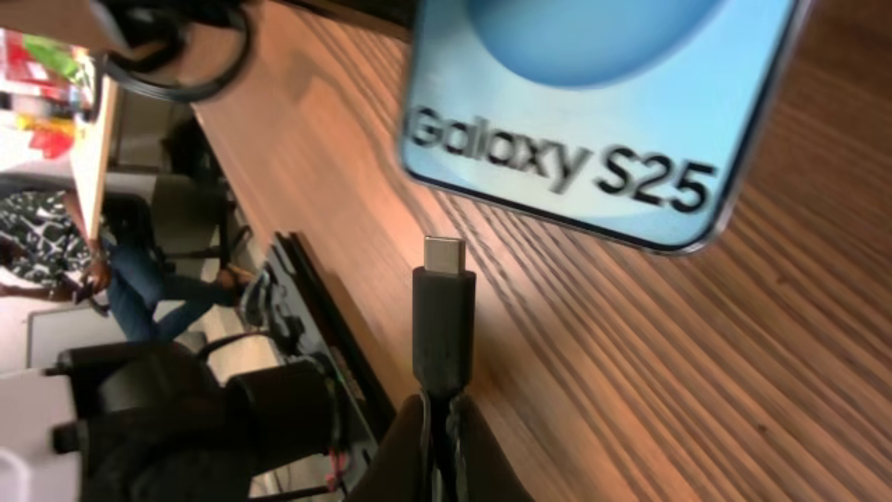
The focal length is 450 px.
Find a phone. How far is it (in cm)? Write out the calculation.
Location: (587, 102)
Opposite edges: (404, 126), (758, 126)
Span in the image = 758 - 404 = 354 px
Actual span ≈ 6.3 cm
Depth = focal length × actual span / span in the image = 450 × 6.3 / 354 = 8.0 cm
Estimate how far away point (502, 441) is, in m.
0.233
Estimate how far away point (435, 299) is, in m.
0.084
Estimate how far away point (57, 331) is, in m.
2.382
